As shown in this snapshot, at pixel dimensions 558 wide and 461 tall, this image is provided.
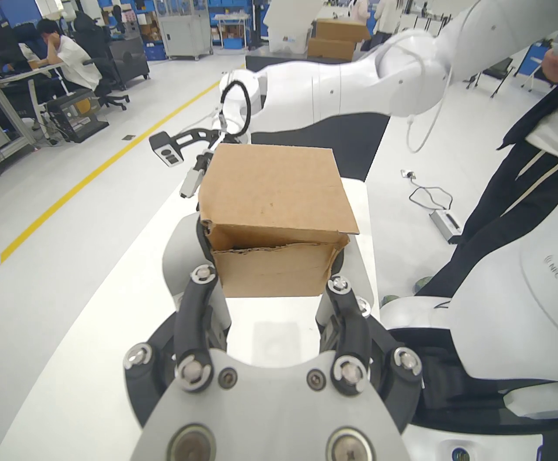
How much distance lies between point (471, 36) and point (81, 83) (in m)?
3.548

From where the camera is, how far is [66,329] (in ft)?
3.243

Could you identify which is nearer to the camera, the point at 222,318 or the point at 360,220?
the point at 222,318

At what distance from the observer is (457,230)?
138.2 centimetres

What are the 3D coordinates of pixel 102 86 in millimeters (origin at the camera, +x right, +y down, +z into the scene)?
(-2330, -2011, 2656)

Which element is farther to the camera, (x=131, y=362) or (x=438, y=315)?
(x=438, y=315)

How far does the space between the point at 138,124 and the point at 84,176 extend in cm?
110.0

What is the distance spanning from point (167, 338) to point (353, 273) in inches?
3.19

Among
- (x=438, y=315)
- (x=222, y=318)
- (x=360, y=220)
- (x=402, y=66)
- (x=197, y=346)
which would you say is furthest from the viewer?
(x=438, y=315)

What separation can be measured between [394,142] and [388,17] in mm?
2868

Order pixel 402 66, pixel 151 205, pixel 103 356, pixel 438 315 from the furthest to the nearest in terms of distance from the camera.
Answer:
pixel 151 205, pixel 438 315, pixel 103 356, pixel 402 66

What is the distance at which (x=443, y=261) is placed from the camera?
1.311 metres

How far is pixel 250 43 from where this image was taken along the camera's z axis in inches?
217.29

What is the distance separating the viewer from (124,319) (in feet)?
1.319

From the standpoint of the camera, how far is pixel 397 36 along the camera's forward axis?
1.029ft

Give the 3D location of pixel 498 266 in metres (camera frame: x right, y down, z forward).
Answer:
(0.339, 0.049, 0.286)

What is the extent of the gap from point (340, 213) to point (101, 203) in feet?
6.694

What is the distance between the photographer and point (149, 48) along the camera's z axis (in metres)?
4.698

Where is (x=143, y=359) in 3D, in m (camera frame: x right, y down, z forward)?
(-0.042, 0.041, 0.066)

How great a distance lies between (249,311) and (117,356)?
25.1cm

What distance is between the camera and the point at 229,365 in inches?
2.36

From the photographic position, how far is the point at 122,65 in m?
3.119

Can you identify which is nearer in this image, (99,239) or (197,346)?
(197,346)
